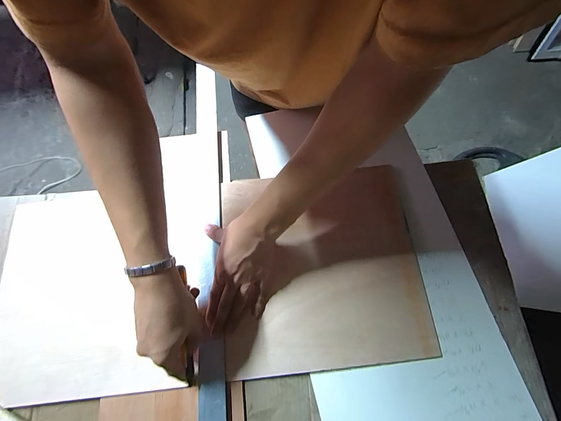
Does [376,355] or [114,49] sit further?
[376,355]

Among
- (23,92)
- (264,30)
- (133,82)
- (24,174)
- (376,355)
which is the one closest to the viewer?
(264,30)

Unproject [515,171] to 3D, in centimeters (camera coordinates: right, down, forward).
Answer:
(83.4, -13.5, 93.0)

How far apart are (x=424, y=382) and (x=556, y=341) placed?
2.279 feet

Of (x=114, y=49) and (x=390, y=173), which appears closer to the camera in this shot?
(x=114, y=49)

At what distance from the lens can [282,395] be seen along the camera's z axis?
1.225 ft

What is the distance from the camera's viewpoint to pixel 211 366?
37.4 centimetres

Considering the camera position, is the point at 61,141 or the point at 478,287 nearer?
the point at 478,287

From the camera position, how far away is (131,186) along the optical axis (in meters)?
0.282

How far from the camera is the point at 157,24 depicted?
24.3cm

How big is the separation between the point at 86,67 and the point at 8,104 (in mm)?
1852

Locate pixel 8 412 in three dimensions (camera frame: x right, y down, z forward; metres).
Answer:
(-0.377, 0.281, 0.368)

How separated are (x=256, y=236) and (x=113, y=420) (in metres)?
0.327

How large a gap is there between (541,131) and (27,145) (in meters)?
2.616

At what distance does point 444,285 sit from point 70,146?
1.740 m

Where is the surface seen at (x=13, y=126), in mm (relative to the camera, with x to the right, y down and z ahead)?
(-1432, -450, 1444)

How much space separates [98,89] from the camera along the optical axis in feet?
0.860

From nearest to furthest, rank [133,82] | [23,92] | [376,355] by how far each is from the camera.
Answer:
1. [133,82]
2. [376,355]
3. [23,92]

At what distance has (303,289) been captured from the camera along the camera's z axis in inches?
16.16

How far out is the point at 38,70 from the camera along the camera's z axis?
4.872ft

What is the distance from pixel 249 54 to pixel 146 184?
0.582 ft

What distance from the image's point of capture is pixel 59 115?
146.6 centimetres

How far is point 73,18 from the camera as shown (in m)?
0.218
